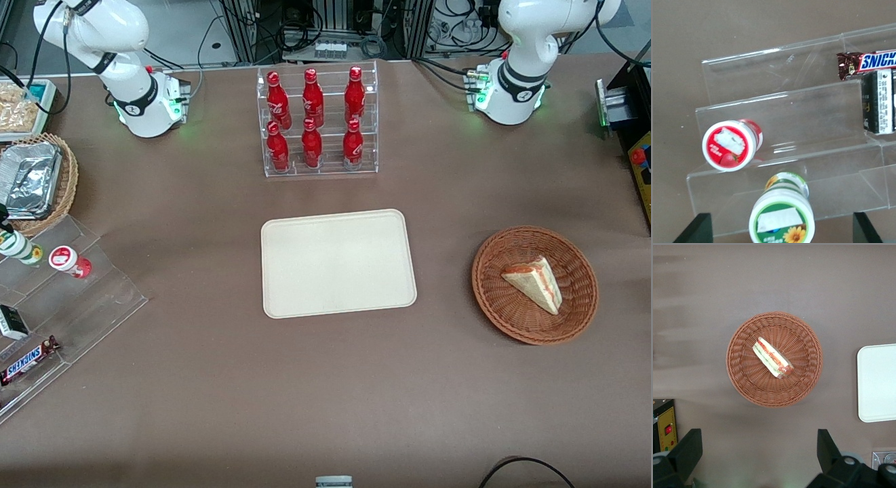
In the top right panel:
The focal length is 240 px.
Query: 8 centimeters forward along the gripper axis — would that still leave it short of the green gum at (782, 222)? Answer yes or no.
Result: no
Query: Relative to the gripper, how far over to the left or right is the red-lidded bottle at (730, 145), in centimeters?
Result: left 6.3 centimeters
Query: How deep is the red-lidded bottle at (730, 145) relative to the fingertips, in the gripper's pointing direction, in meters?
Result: 0.102 meters
